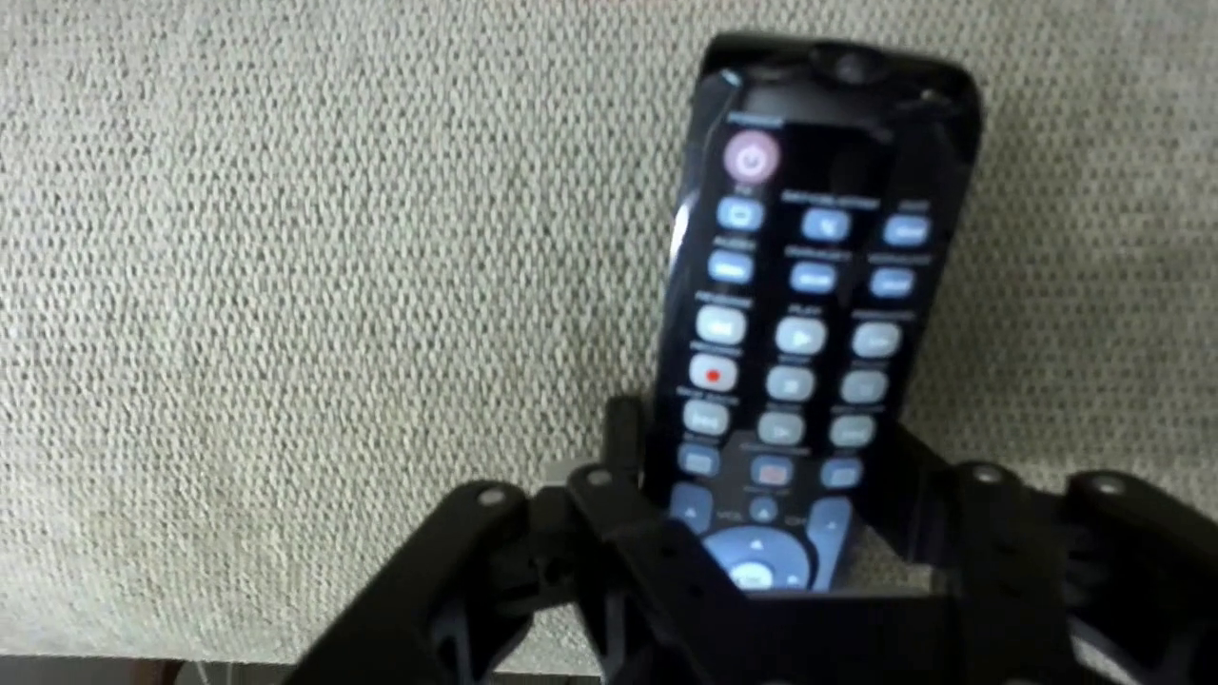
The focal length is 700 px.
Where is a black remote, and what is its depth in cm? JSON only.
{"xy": [834, 139], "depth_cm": 11.4}
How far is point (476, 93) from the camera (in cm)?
15.7
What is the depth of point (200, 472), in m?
0.178
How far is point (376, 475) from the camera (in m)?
0.174
